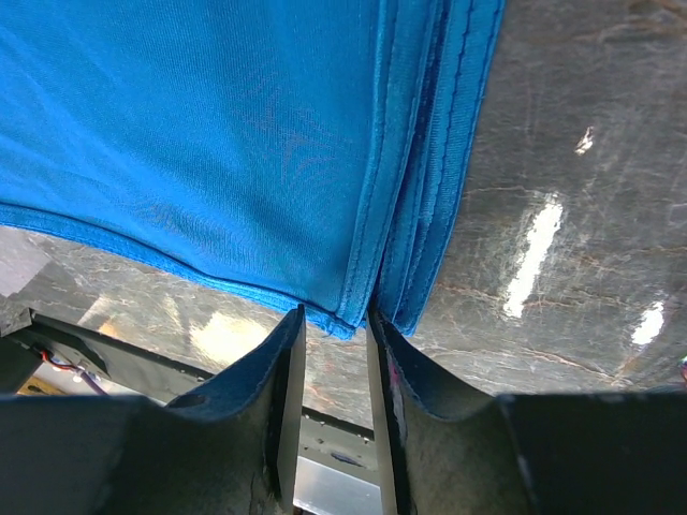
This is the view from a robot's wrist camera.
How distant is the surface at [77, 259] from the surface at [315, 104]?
Approximately 19.2 cm

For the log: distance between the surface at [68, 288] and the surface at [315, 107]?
Approximately 25.1 cm

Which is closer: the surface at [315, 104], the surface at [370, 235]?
The surface at [315, 104]

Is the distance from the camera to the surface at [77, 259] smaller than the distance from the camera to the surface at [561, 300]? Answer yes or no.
No

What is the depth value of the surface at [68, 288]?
Approximately 27.1 cm

